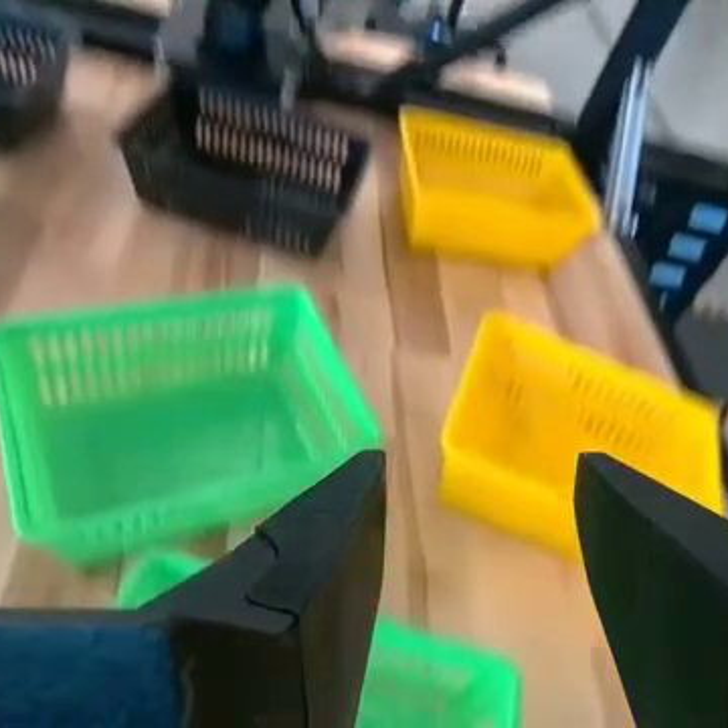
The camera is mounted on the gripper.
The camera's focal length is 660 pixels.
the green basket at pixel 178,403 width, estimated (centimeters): 15
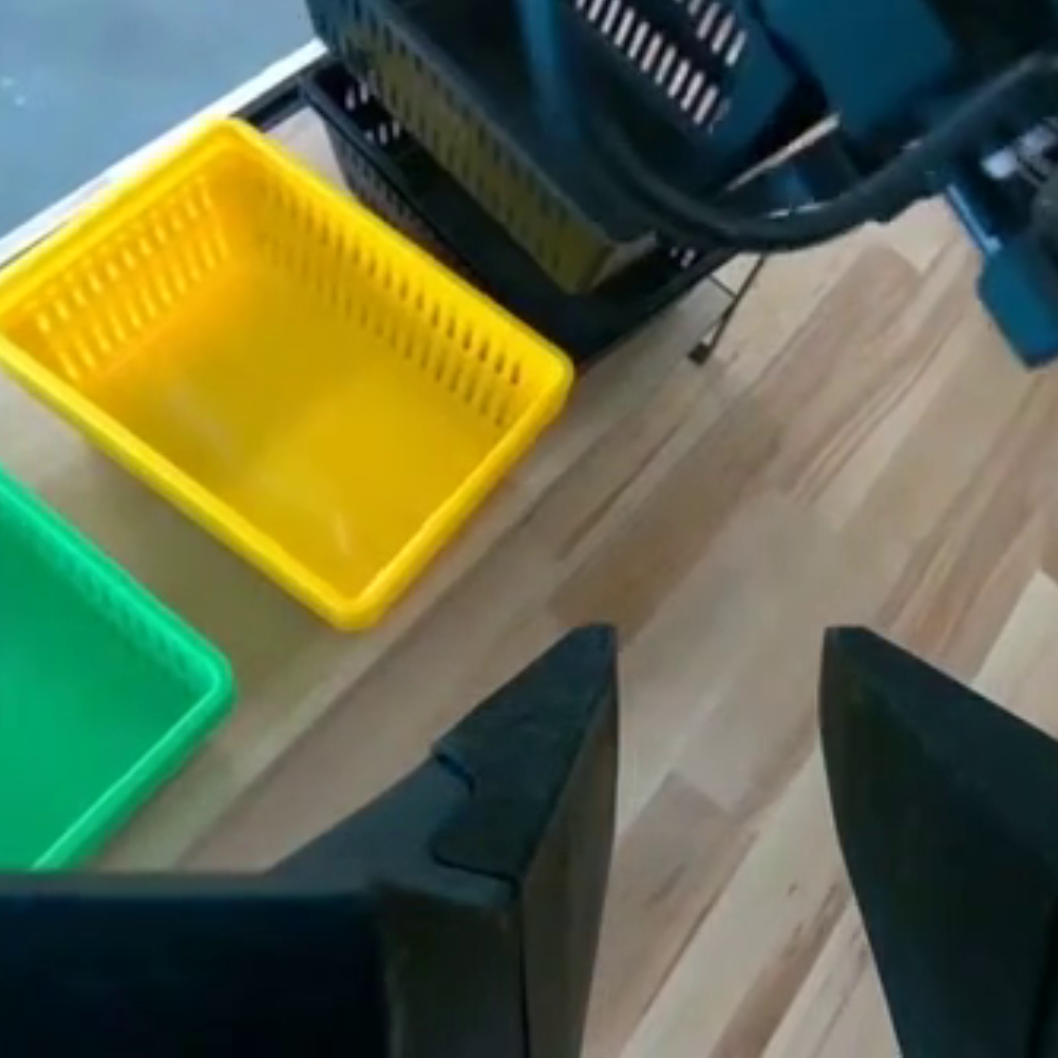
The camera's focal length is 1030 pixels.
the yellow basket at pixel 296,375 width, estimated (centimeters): 16
